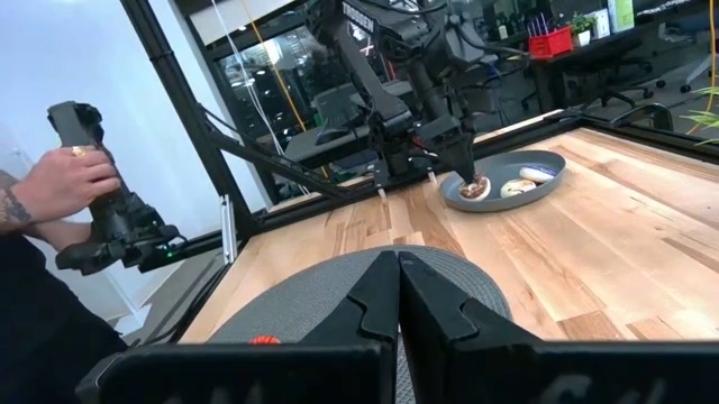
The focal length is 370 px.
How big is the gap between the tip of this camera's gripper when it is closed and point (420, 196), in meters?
0.565

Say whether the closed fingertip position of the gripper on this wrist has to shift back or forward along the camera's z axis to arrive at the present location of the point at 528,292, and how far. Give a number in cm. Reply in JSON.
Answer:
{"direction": "forward", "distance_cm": 23.7}

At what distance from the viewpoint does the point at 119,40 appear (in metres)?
2.835

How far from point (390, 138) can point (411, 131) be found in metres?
0.045

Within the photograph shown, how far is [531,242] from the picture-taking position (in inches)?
16.52

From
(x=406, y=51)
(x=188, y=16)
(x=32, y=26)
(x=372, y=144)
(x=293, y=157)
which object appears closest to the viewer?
(x=406, y=51)

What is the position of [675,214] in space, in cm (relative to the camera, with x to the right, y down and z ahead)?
(32.2, 1.1, 37.5)

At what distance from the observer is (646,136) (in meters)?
0.552

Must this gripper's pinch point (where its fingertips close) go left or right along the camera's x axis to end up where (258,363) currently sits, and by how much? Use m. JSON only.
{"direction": "left", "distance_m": 0.021}

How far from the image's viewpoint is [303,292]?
49.3cm

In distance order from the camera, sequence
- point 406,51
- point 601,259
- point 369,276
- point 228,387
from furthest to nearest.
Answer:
point 406,51
point 601,259
point 369,276
point 228,387

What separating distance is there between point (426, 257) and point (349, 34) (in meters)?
0.465

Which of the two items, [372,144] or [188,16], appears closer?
[372,144]

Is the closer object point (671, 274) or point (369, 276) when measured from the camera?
point (369, 276)

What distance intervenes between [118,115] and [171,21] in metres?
1.203

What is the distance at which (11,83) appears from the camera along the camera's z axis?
2.269 meters

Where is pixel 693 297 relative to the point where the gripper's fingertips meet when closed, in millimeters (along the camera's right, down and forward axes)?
(243, 54, 170)

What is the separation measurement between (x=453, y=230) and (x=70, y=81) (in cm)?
312.0

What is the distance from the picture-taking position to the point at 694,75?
314.4 centimetres

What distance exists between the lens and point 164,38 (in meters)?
0.698

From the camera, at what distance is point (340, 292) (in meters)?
0.460

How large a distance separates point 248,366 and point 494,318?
0.153 feet

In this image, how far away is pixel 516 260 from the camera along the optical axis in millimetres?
399

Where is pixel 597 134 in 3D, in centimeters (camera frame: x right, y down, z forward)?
(41.6, -12.6, 65.0)

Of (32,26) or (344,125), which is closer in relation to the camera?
(344,125)

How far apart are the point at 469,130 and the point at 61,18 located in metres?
3.256

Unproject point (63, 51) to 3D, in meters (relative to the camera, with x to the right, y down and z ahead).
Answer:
(-2.108, -1.072, 2.523)
